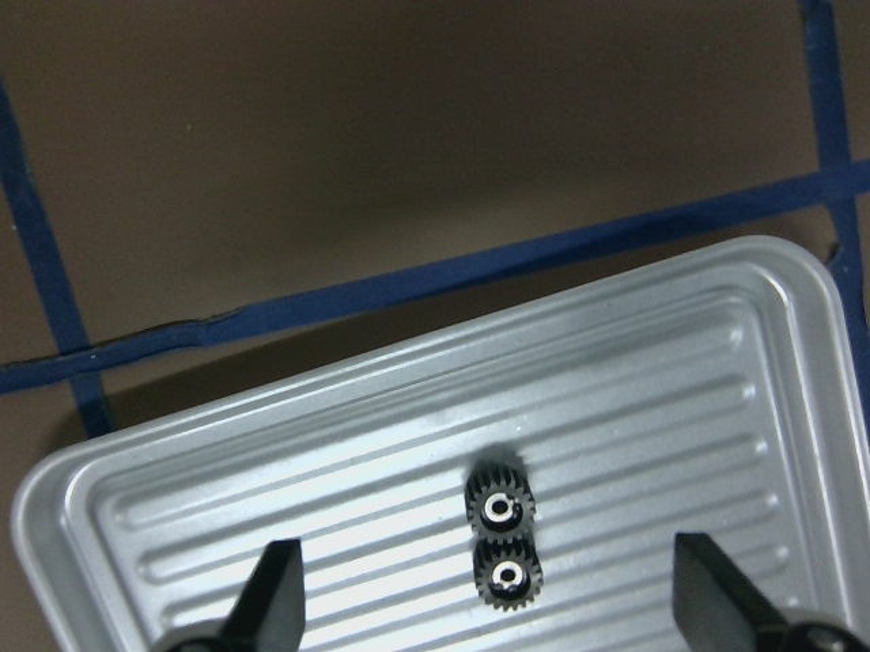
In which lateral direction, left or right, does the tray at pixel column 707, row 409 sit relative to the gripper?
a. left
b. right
b
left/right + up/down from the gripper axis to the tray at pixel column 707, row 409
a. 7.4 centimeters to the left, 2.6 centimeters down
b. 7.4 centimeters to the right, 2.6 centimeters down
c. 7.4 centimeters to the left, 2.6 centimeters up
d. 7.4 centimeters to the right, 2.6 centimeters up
d
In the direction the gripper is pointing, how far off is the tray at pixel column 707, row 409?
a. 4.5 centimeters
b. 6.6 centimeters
a
